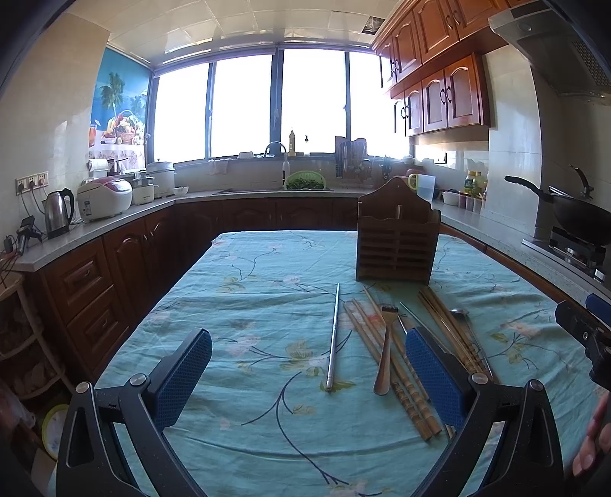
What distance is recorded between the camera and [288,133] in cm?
175.8

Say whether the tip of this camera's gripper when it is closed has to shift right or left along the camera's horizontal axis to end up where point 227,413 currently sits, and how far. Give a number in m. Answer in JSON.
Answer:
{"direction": "left", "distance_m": 0.085}

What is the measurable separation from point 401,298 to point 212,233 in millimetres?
1281

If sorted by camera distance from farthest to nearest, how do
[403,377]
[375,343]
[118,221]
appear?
[118,221], [375,343], [403,377]

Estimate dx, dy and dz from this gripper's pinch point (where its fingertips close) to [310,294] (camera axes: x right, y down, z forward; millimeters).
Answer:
(-1, 28, 317)

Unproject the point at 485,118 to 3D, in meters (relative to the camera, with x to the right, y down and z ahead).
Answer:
(0.858, -0.700, 0.797)

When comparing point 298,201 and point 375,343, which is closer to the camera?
point 375,343

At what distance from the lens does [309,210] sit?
4.594 feet

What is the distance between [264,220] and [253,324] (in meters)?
1.115

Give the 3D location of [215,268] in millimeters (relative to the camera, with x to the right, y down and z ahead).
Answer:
(-226, 18, 543)

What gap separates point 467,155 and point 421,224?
1448 mm

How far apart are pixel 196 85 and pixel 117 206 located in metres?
1.553

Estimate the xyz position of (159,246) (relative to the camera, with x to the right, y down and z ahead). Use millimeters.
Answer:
(-770, -75, 1052)

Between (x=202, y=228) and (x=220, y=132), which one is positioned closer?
(x=202, y=228)

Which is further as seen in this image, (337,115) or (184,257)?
(337,115)

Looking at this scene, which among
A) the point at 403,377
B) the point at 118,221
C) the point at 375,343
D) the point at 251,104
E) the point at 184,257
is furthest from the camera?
the point at 251,104

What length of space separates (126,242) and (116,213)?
0.198 meters

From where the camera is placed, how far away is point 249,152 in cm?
178.7

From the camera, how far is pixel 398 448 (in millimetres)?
160

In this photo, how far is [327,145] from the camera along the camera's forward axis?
5.873 feet

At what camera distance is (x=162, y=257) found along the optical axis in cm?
109.0

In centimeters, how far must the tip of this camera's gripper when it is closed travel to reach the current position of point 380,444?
15.2

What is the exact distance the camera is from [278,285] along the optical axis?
47.6cm

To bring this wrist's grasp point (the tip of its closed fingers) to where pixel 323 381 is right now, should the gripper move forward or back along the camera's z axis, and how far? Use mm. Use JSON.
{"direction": "forward", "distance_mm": 122}

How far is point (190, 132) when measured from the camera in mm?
1751

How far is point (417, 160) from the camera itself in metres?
1.816

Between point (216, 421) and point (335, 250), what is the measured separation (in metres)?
0.525
